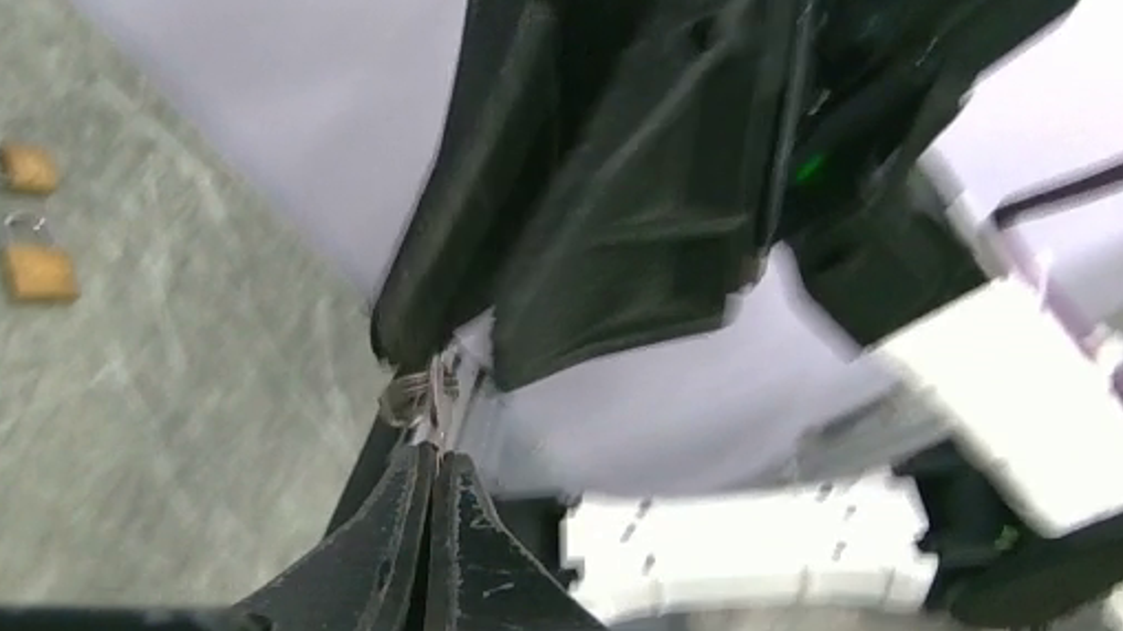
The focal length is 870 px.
the small brass padlock seen at x=40, y=274 width, estimated - 3.5 centimeters
the small brass padlock seen at x=40, y=274 range from camera - 48.6 centimeters
